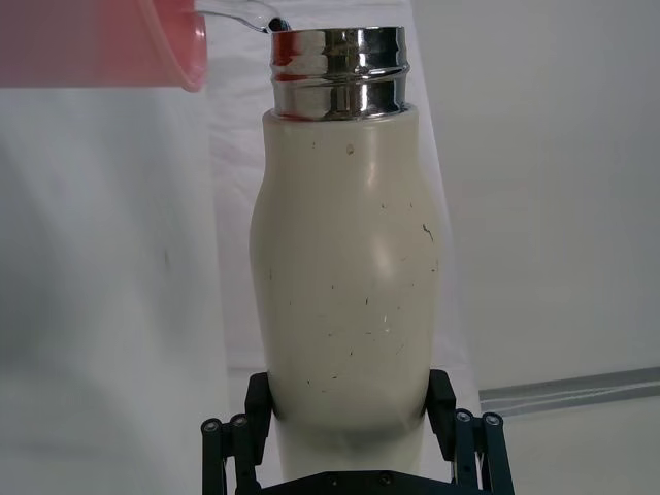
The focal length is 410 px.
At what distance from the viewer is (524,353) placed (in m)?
0.710

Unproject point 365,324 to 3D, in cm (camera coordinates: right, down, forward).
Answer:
(1.0, 2.1, 12.3)

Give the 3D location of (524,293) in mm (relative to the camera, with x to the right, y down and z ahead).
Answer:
(332, 68, 702)

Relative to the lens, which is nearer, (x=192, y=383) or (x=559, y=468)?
(x=192, y=383)

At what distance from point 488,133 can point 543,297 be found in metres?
0.299

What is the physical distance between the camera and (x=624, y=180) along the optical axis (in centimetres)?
69.7

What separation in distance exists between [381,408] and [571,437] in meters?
0.758

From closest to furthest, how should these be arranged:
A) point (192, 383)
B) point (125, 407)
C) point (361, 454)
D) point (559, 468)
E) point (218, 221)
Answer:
point (361, 454) < point (125, 407) < point (192, 383) < point (218, 221) < point (559, 468)

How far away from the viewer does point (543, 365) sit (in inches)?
28.08

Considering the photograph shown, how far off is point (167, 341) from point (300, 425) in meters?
0.177

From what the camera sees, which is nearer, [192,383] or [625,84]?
[192,383]

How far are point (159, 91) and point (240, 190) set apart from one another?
21.3 cm

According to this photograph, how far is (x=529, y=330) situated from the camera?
2.323 feet

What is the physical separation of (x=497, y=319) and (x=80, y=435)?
0.659m

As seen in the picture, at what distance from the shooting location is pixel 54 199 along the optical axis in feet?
0.594

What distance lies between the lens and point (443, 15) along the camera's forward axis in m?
0.656

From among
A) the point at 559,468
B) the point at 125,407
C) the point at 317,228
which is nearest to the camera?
the point at 317,228

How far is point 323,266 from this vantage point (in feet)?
0.381

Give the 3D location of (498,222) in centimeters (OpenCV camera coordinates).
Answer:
(28.1, -5.4, 68.7)

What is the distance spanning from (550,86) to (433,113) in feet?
0.680

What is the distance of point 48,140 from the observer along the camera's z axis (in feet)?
0.601

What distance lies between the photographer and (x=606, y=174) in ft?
2.276

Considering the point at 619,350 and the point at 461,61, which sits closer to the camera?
the point at 461,61
